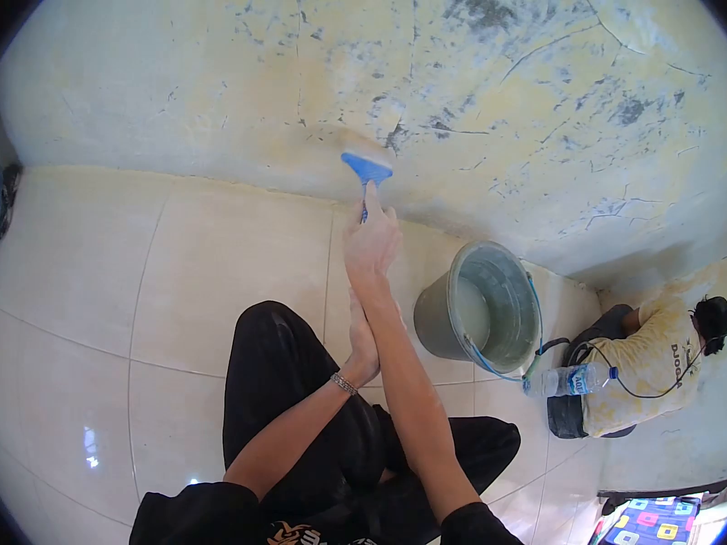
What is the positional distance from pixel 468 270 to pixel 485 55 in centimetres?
47.4

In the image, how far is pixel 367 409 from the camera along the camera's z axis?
441mm

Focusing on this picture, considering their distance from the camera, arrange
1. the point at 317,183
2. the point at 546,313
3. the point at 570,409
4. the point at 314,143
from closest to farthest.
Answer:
the point at 314,143, the point at 317,183, the point at 570,409, the point at 546,313

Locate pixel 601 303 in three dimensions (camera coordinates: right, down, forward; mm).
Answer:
(1289, 158, 1106)

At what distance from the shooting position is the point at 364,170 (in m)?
0.406

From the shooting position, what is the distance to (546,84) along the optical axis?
0.286m

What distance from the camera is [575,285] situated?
1038 mm

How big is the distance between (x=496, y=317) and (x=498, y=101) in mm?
500

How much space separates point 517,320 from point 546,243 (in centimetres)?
34.6

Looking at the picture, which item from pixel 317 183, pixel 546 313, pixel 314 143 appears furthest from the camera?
pixel 546 313

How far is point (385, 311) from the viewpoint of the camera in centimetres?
33.8

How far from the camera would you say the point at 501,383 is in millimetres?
692

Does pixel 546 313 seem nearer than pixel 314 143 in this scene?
No

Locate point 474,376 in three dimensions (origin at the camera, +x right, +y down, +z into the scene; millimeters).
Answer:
(297, 277, 672)

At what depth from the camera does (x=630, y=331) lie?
0.666 m

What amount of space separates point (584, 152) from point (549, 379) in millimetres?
650

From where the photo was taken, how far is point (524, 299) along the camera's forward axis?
1.909 feet

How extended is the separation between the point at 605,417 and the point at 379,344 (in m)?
0.867

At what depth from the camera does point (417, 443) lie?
0.919ft

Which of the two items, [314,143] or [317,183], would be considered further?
[317,183]

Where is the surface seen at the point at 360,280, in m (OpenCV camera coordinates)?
(-0.003, 0.011, 0.350)

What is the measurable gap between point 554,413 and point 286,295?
0.921m

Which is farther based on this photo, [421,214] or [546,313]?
[546,313]
